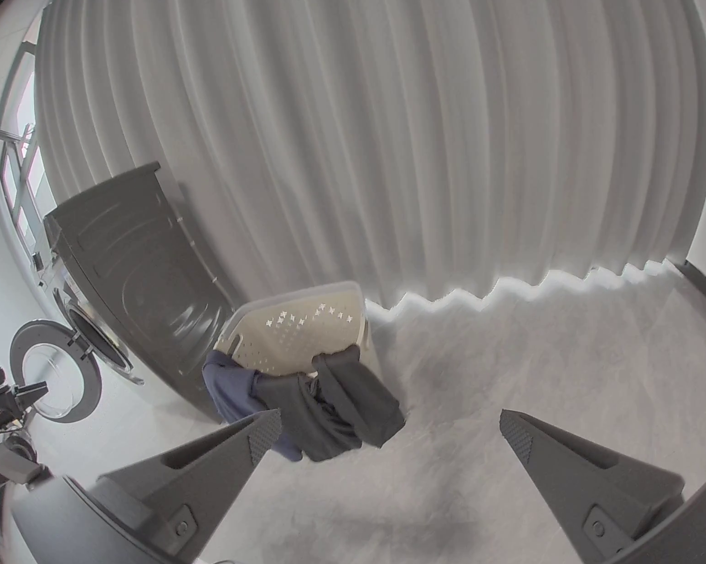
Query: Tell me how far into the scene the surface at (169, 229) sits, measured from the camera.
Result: It's 26.6 in away.
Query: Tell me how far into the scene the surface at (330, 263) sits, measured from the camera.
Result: It's 35.2 in away.
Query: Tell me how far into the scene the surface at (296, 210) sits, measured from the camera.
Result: It's 33.7 in away.
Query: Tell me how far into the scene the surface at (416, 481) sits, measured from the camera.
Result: It's 17.9 in away.
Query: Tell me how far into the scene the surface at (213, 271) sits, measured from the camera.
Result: It's 34.2 in away.
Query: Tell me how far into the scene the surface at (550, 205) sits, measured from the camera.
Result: It's 24.5 in away.
